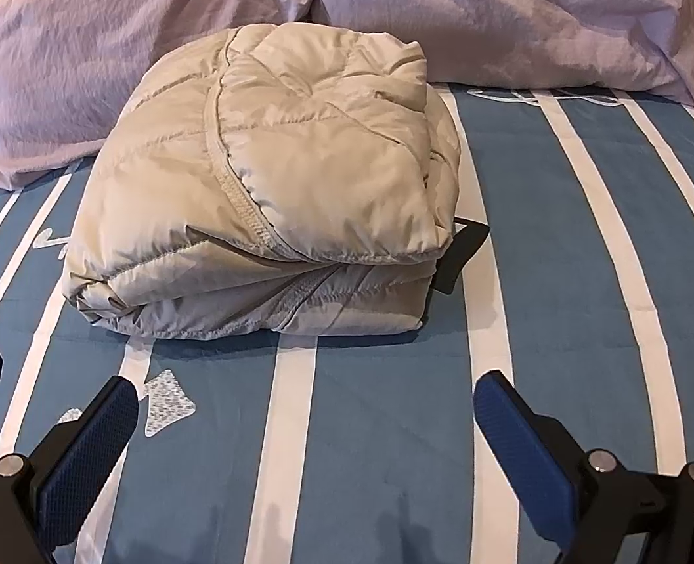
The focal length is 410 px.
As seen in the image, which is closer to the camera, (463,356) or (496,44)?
(463,356)

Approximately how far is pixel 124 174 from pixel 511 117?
38.7 centimetres

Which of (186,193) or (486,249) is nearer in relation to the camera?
(186,193)

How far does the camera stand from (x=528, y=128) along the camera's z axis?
1.254 feet

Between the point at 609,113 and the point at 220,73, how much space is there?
0.440 meters

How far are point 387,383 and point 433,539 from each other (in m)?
0.105

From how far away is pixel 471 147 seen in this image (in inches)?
14.72

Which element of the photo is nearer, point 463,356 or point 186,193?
point 186,193

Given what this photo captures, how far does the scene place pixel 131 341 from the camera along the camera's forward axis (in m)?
0.297

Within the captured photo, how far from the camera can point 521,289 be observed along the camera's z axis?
27.8 cm

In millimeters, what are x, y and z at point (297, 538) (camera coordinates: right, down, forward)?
(-25, 152, 203)

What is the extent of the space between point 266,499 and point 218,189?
0.618 ft

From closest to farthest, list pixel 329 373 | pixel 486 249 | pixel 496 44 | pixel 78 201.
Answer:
pixel 329 373 < pixel 486 249 < pixel 496 44 < pixel 78 201

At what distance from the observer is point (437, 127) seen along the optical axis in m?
0.293

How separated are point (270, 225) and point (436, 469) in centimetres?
17.1

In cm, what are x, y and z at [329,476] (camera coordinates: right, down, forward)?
(-0.8, 11.8, 22.4)

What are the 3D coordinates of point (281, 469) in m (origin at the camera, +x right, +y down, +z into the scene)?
(-0.038, 0.117, 0.230)

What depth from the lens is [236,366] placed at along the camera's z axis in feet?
0.901

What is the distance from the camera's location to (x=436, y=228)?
220 mm

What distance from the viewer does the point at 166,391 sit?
0.880ft

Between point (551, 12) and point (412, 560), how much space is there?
53.6cm

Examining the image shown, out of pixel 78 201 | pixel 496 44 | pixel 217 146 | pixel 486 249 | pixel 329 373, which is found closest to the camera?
pixel 217 146

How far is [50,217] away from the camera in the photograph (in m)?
0.425
